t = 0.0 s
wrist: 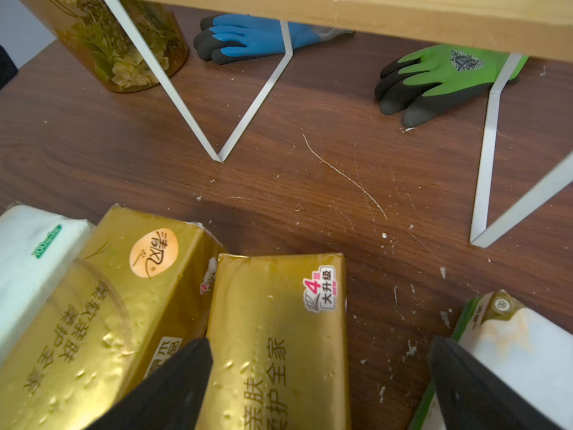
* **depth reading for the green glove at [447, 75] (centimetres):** 27.3
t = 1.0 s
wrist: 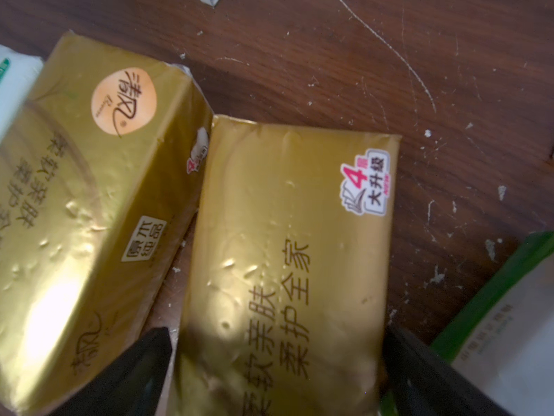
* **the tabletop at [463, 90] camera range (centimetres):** 17.7
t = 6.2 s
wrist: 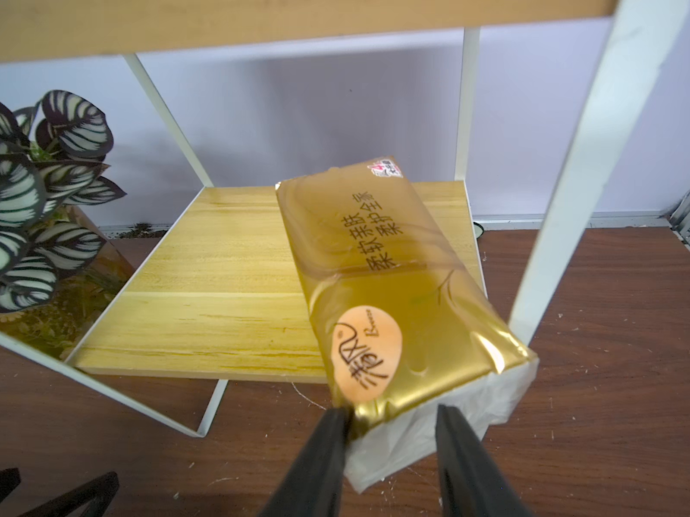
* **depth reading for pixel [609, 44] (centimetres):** 4.9
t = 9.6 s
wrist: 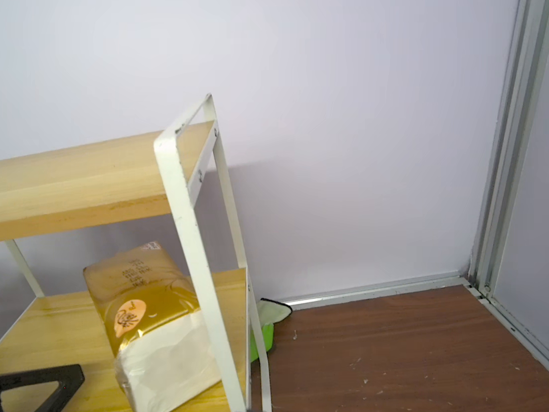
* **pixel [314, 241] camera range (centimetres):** 59.6
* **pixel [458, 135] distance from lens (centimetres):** 57.2
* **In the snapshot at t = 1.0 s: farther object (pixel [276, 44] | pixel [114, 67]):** pixel [276, 44]
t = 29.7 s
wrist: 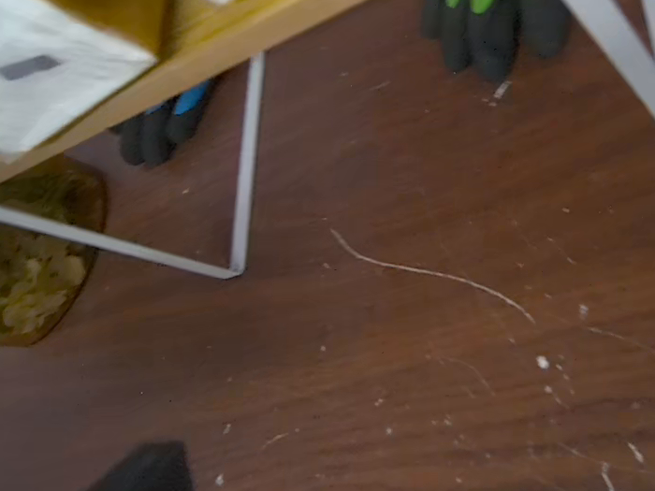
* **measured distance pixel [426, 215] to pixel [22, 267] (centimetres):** 32.7
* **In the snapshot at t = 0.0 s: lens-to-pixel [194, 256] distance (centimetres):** 18.2
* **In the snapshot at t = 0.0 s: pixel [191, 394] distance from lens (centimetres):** 8.7
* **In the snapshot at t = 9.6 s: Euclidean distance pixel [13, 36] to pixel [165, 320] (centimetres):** 43.6
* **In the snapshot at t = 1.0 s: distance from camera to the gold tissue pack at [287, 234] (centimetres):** 9.0
